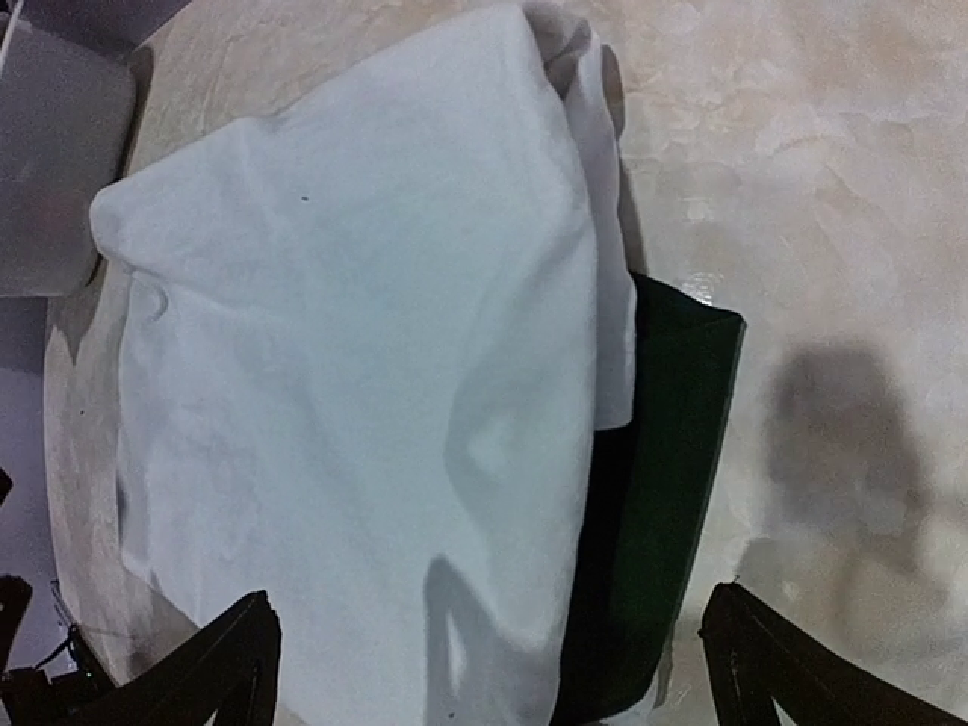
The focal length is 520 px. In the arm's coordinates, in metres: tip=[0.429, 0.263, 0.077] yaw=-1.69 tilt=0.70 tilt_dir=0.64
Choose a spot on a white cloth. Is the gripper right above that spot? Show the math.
White cloth: at (381, 336)
Where the gripper would land: (536, 592)
Gap right in the picture: about -0.058 m
Gap up in the picture: about 0.065 m
Picture right, in the arm's axes = (cos(yaw), sin(yaw)) = (cos(-1.69), sin(-1.69)) = (-0.119, -0.993)
Picture up, in the arm's axes = (-sin(yaw), cos(yaw)) = (0.993, -0.119)
Move = gap right * picture right + gap up * picture up = -0.058 * (-0.119, -0.993) + 0.065 * (0.993, -0.119) = (0.071, 0.050) m
Target = tip + move = (0.429, 0.263) + (0.071, 0.050) = (0.500, 0.313) m
Length of the move = sqrt(0.071^2 + 0.050^2) = 0.087 m
Lined up (within 0.02 m)? 0.087 >= 0.02, so no
